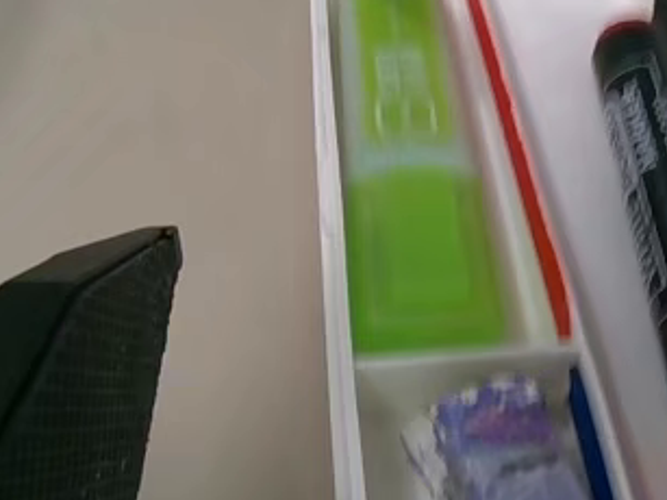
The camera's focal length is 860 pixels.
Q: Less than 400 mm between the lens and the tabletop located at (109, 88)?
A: Yes.
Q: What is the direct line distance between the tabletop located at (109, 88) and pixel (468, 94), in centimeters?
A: ~9 cm.
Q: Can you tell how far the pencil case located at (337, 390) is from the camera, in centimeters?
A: ~15 cm.
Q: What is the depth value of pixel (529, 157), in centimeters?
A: ~19 cm.
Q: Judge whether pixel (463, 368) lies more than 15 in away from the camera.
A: No.
